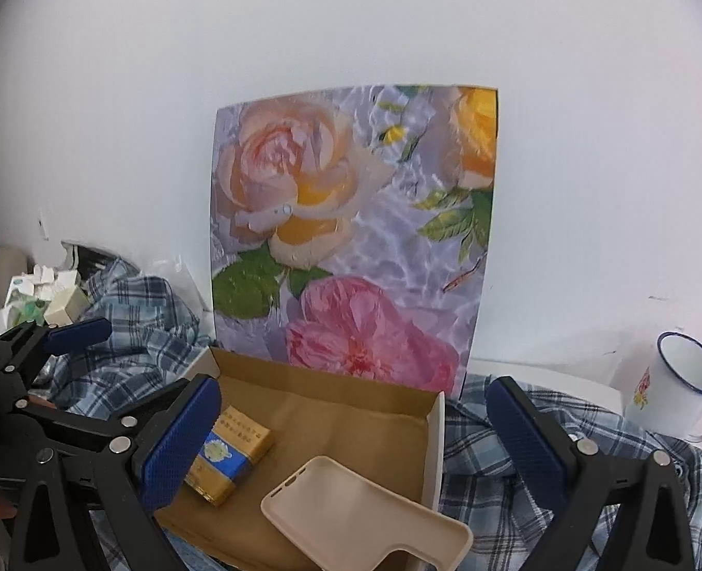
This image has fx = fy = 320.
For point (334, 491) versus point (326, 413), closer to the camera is point (334, 491).
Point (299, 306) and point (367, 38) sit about 10.9 inches from each other.
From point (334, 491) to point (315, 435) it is 2.6 inches.
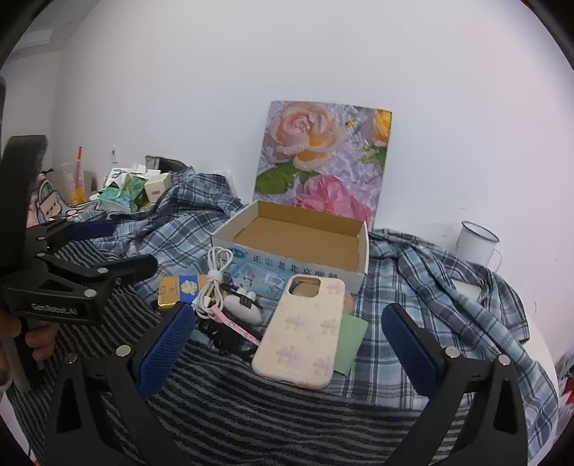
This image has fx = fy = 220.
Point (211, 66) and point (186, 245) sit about 21.7 inches from each other.
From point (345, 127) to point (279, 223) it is 10.3 inches.
